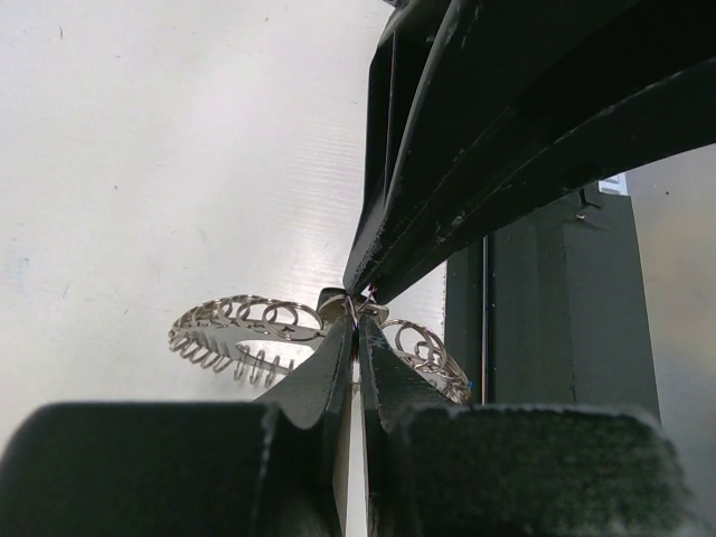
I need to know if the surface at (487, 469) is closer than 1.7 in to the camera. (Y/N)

Y

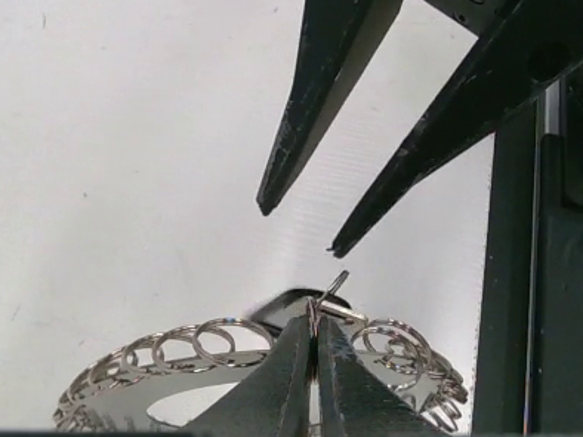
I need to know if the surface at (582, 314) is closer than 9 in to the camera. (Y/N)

N

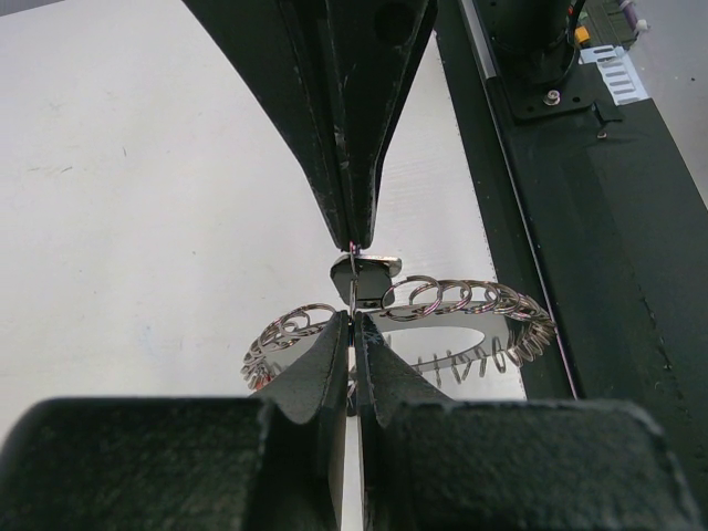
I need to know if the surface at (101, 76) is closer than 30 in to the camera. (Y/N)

Y

